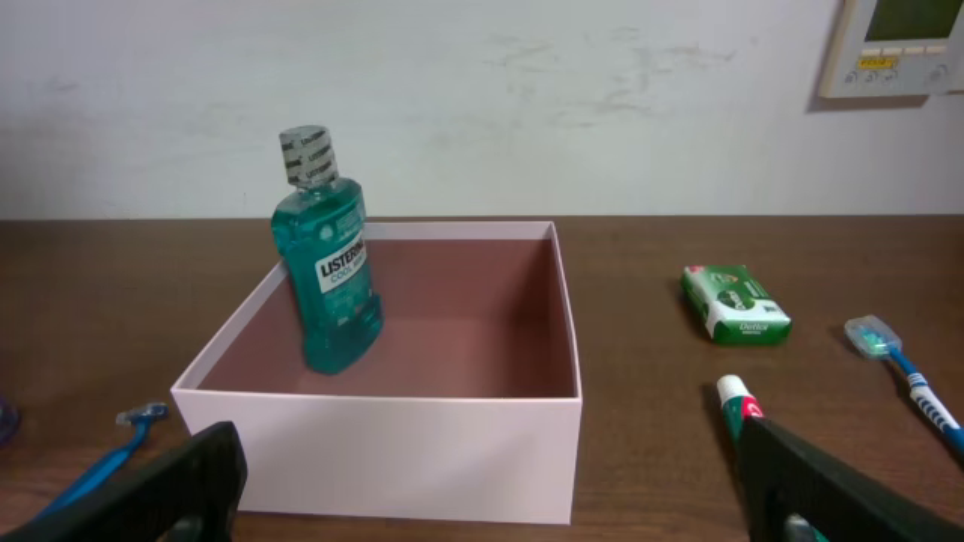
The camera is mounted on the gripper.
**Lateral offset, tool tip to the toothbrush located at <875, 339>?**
Something like 299 mm to the right.

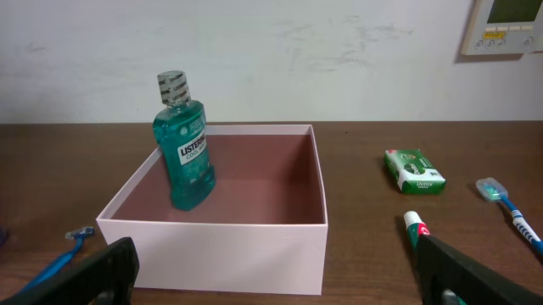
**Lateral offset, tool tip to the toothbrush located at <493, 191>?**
Something like 299 mm to the right.

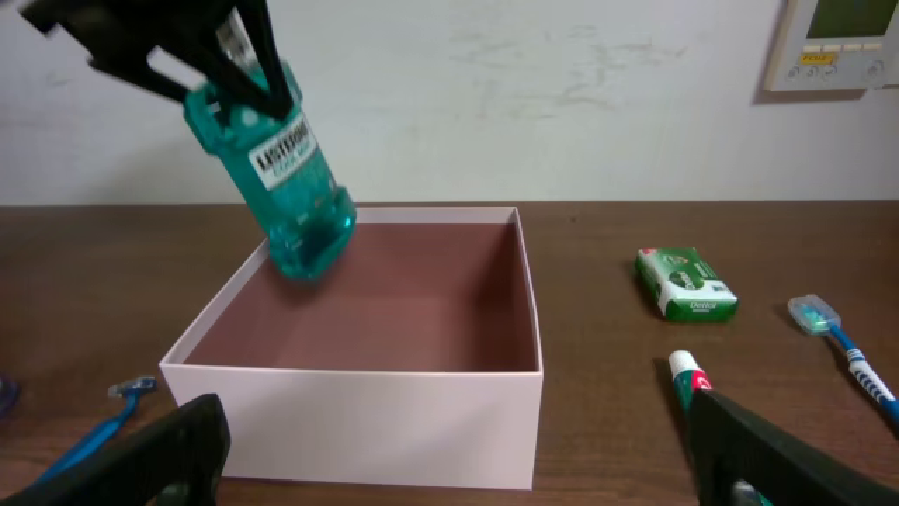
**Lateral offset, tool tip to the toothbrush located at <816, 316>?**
Something like 299 mm to the right.

